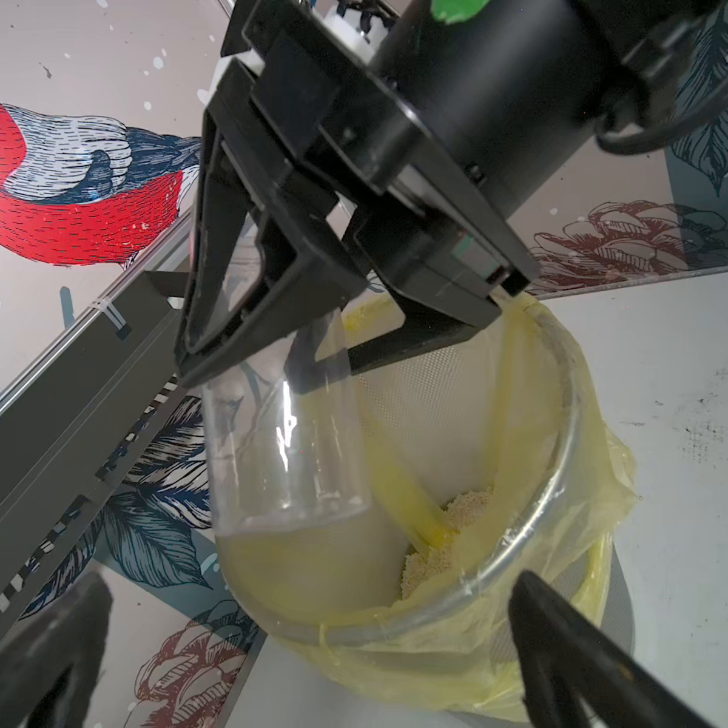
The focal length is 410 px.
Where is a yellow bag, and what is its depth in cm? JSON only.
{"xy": [452, 441], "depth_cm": 44.3}
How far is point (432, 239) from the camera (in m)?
0.096
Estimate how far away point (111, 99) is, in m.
0.508
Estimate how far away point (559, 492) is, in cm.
17.7
